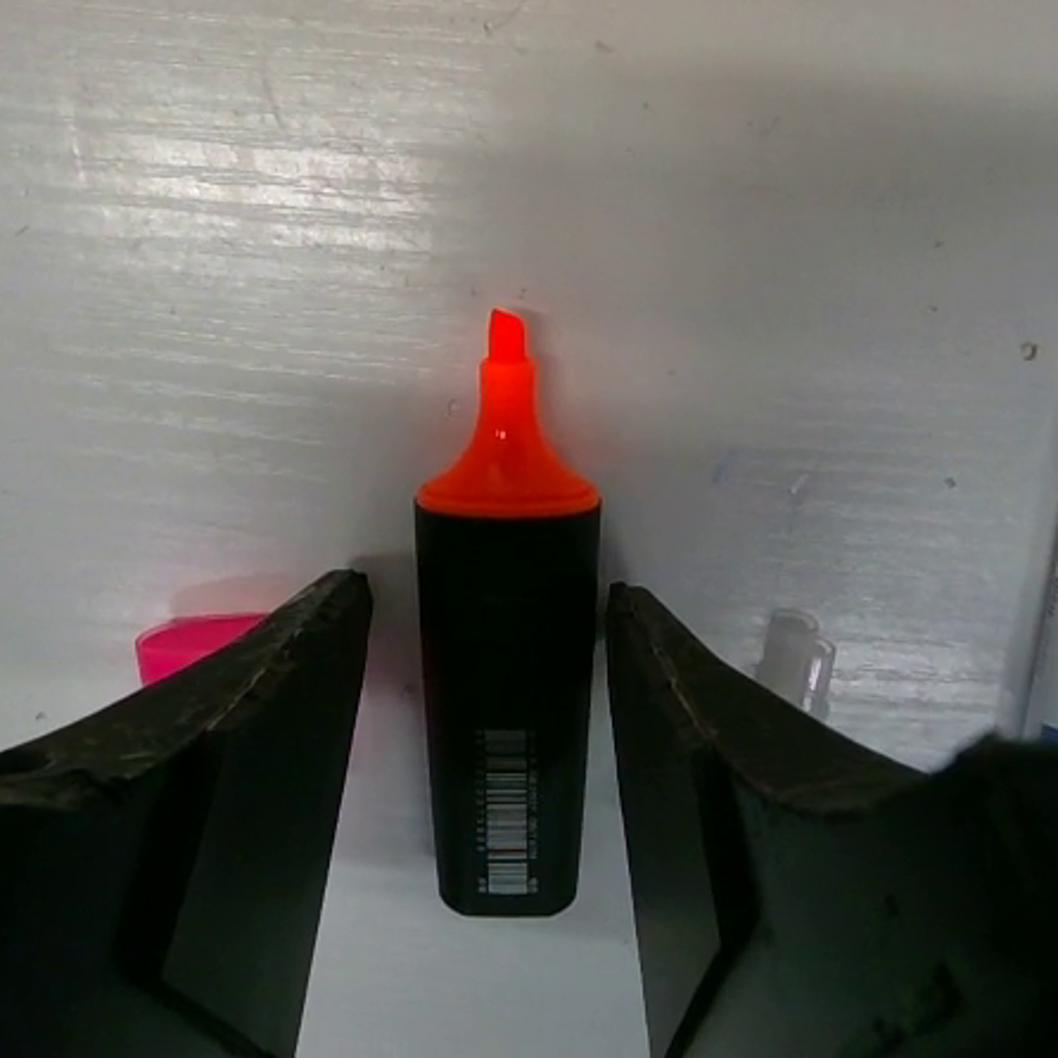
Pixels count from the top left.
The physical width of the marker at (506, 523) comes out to 2.6 cm.
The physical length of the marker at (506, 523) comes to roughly 9.8 cm.
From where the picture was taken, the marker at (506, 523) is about 13.2 cm away.
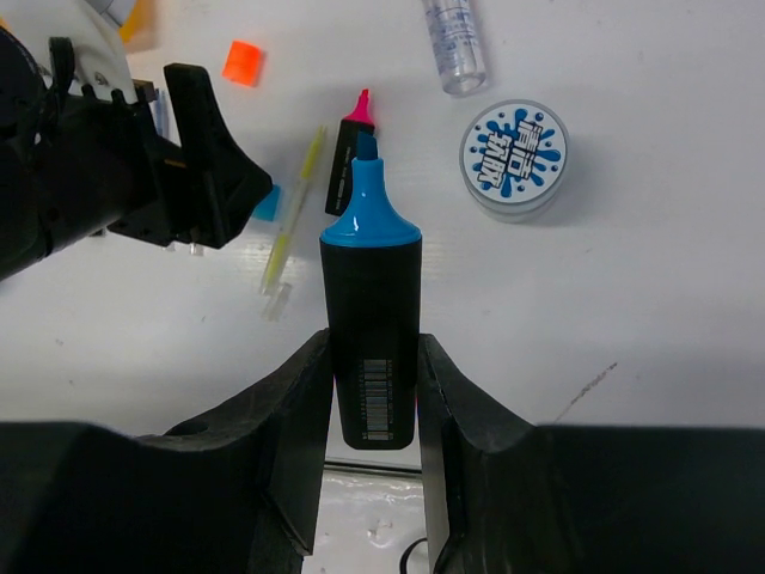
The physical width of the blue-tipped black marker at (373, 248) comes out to 2.6 cm.
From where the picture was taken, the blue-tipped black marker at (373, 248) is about 12.0 cm away.
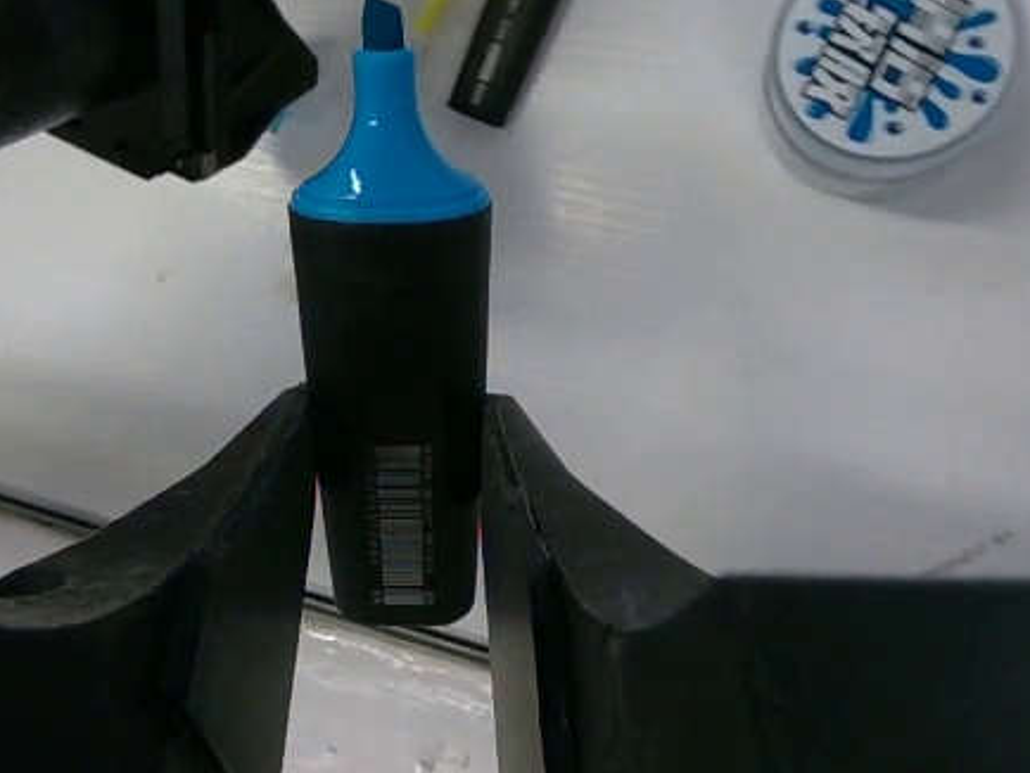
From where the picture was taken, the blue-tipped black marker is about 12.0 cm away.
